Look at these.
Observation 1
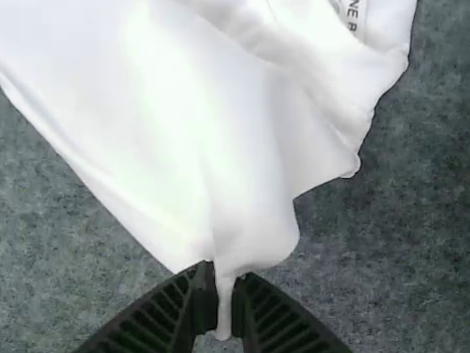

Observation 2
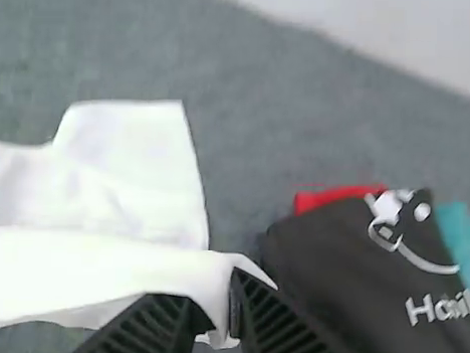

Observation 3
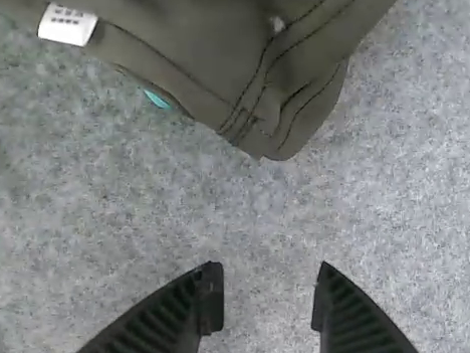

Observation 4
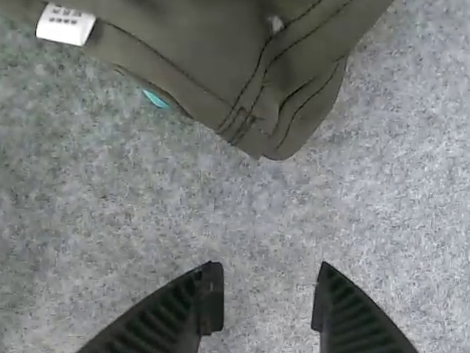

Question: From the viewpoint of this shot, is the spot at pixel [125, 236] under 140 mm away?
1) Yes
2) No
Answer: 2) No

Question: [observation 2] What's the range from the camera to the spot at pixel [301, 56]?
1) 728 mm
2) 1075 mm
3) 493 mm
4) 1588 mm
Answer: 3) 493 mm

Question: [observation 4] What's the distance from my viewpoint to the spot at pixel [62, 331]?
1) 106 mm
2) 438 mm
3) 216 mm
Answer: 3) 216 mm

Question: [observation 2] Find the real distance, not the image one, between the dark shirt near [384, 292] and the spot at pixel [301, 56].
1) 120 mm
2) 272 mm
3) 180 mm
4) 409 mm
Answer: 2) 272 mm

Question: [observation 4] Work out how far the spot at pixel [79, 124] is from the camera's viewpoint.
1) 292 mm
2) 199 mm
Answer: 2) 199 mm

